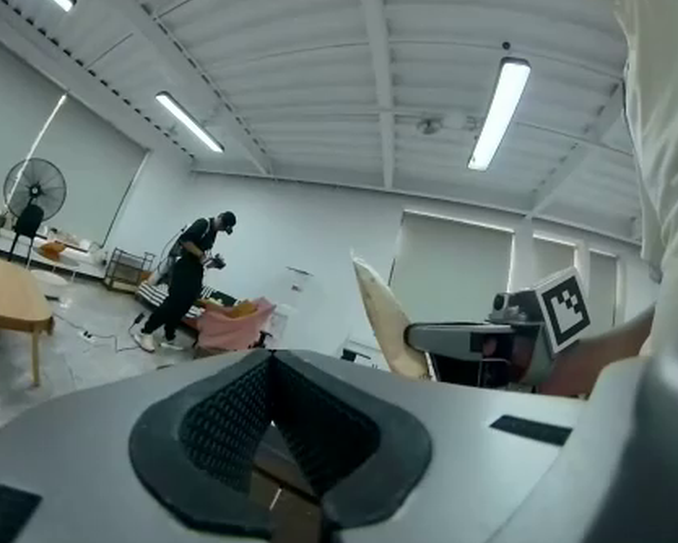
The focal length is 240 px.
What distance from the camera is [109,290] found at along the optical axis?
283.8 centimetres

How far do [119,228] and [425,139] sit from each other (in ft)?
15.758

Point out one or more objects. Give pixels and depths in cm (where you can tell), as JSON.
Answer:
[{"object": "ribbed white ceiling", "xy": [288, 7], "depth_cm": 109.5}, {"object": "standing fan", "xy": [31, 189]}]

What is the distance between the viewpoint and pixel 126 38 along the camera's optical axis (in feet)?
3.748

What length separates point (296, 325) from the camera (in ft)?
10.909

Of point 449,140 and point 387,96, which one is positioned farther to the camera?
point 449,140

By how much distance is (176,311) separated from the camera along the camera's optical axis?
218.0cm

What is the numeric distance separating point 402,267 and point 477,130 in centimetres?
181.9

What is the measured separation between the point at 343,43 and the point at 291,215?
255.9 cm

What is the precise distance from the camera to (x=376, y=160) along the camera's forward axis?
2.992 meters

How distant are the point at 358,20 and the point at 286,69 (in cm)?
82.5

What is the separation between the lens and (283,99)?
2141mm

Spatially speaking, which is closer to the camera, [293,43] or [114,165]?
[293,43]

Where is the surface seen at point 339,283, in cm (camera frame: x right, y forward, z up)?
(0.3, 335.5, -16.5)

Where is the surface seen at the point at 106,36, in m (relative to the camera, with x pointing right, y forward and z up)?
(-2.324, 1.043, 2.474)

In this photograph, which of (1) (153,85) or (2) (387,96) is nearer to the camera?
(2) (387,96)

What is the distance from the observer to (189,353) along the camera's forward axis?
93.76 inches

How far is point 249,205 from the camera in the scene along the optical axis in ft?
12.478
